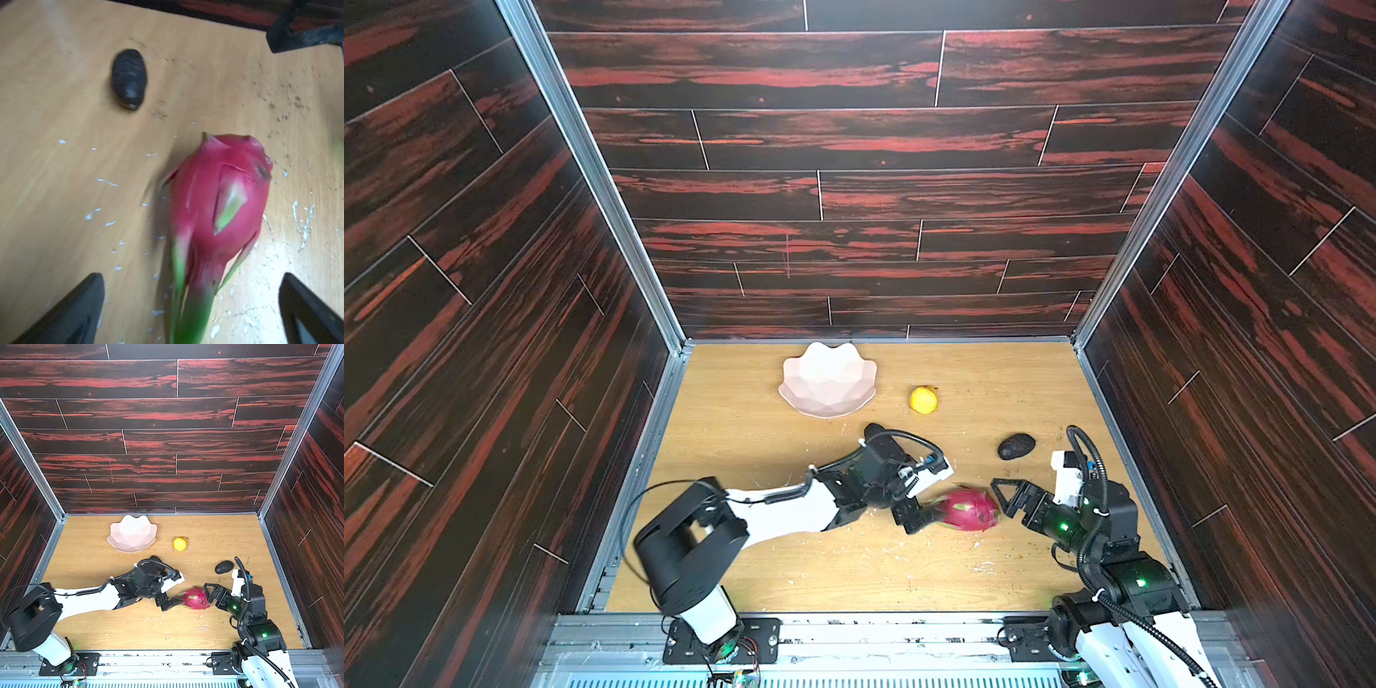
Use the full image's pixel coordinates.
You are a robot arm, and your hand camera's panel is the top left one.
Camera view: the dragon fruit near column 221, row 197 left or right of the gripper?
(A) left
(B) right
B
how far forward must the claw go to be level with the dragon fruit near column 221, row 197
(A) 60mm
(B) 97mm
A
